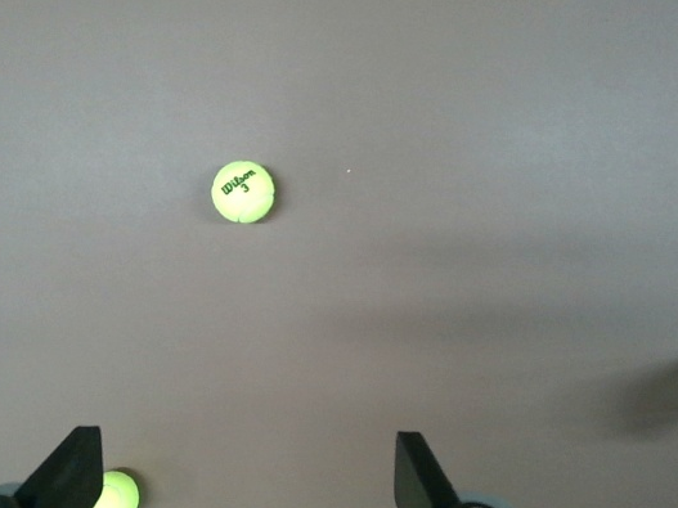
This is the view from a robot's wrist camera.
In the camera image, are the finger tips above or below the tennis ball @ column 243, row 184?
below
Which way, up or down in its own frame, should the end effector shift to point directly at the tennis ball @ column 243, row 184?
up
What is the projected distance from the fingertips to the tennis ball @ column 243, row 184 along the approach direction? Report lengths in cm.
roughly 37.6 cm
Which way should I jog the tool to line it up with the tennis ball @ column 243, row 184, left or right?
left
